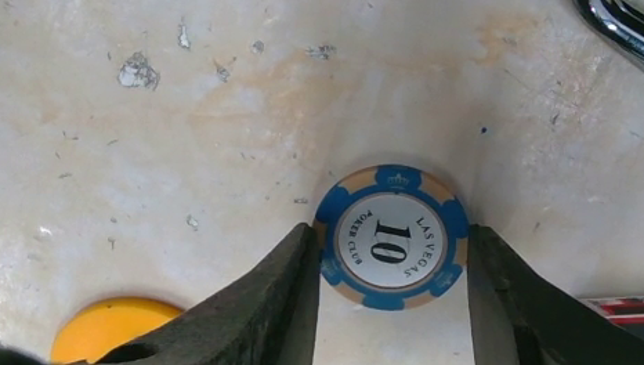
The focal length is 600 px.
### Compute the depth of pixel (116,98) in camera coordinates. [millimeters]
approximately 149 mm

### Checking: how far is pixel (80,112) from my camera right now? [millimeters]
approximately 152 mm

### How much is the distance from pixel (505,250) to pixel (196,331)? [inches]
approximately 2.4 in

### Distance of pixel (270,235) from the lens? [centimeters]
approximately 15.7 cm

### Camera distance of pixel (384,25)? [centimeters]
approximately 13.2 cm

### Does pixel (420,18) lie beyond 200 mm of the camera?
no

